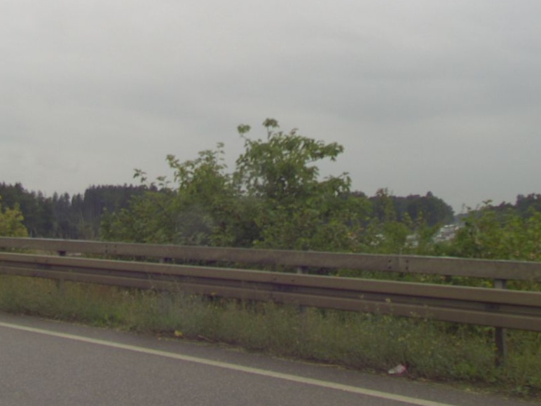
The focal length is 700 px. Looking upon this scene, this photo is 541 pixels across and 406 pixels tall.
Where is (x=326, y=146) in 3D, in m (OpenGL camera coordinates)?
(1.00, 1.00, -13.00)

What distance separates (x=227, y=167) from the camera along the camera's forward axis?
42.2ft

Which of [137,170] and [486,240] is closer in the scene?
[486,240]

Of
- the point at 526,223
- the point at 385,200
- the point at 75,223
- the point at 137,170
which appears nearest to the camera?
the point at 526,223

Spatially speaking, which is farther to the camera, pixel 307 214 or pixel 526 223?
pixel 307 214

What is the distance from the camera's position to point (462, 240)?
961cm

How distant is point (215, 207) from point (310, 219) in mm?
2754

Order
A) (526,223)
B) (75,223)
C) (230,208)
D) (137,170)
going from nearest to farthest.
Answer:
(526,223) < (230,208) < (137,170) < (75,223)

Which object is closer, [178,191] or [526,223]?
[526,223]

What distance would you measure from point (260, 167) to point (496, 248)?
438 cm

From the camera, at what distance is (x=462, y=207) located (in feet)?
31.5

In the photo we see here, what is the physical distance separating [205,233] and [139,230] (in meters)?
1.87

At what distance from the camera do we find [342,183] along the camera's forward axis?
42.4ft

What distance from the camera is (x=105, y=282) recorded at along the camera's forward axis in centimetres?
861

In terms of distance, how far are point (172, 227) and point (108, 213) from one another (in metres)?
2.02

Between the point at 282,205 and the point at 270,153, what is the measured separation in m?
0.92

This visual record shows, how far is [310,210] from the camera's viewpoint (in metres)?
11.2

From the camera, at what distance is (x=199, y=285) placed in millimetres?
7745

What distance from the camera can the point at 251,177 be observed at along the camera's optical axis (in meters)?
13.3

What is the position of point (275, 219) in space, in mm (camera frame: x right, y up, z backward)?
(52, -245, -11442)

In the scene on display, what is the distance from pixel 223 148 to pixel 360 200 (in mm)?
2639

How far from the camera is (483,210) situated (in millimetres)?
9237

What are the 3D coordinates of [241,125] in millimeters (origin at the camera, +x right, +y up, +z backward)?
(-567, 1411, -13126)
